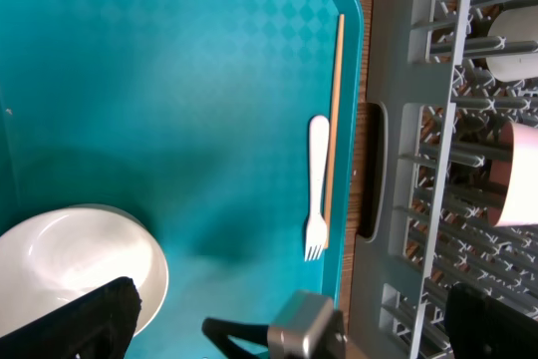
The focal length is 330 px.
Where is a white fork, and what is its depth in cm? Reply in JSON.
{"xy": [319, 125], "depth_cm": 32.0}
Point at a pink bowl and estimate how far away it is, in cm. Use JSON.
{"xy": [532, 176], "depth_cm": 32.4}
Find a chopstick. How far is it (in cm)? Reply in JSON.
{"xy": [342, 16], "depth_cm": 30.4}
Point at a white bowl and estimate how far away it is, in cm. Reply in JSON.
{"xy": [74, 248], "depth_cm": 26.3}
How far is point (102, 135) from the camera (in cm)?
25.4
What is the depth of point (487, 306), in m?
0.08
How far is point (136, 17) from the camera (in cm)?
24.5
